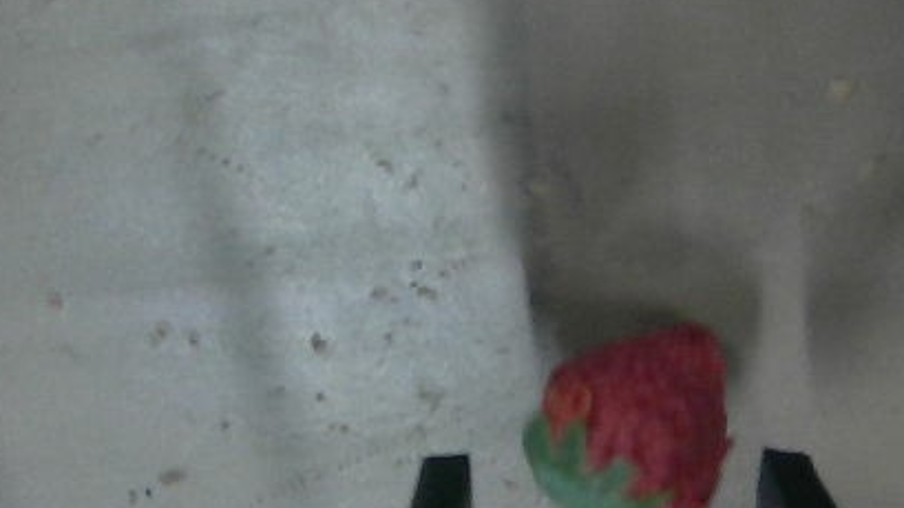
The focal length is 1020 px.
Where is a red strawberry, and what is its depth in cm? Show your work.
Location: (628, 445)
Edge pixels: (533, 472), (725, 418)
Span in pixels = √((725 − 533)² + (472 − 418)²) = 199 px
Actual span ≈ 3.3 cm
Depth = focal length × actual span / span in pixels = 1020 × 3.3 / 199 = 16.9 cm
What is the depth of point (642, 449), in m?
0.16
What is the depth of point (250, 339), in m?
0.18
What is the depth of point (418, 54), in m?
0.16
